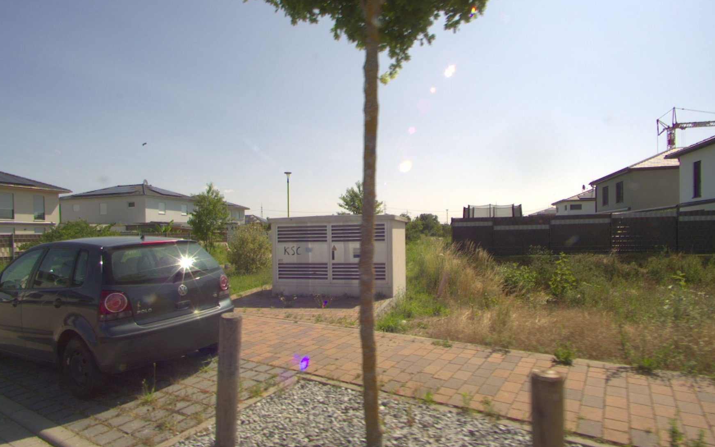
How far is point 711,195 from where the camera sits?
24630 mm

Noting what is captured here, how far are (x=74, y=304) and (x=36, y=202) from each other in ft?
133

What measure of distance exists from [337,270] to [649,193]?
34.9m

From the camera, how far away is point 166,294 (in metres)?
3.91

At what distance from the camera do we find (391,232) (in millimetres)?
8464

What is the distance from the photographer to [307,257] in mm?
8954

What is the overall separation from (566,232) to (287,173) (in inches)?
660

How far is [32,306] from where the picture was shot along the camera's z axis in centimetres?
402

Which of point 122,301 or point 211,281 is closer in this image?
point 122,301

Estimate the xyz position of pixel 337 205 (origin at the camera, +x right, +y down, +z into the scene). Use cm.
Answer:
(-140, -121, 2767)

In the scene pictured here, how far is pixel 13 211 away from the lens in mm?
33846

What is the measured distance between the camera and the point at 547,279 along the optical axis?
1693 centimetres

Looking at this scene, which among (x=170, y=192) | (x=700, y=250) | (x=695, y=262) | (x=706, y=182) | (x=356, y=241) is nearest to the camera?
(x=356, y=241)

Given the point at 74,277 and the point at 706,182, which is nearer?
the point at 74,277

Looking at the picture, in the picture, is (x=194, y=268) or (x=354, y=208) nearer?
(x=194, y=268)

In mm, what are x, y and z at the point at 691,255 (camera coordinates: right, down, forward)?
(14317, 1328, 17436)

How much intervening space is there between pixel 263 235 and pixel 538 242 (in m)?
12.8

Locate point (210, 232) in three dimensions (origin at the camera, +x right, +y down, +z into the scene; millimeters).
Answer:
(-9283, 566, 25268)

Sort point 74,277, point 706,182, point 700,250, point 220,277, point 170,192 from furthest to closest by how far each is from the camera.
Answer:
1. point 170,192
2. point 706,182
3. point 700,250
4. point 220,277
5. point 74,277

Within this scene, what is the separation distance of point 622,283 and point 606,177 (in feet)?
114

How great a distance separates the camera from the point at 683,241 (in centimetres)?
1759

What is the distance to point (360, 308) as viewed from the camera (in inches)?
297

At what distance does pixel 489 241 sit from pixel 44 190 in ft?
123
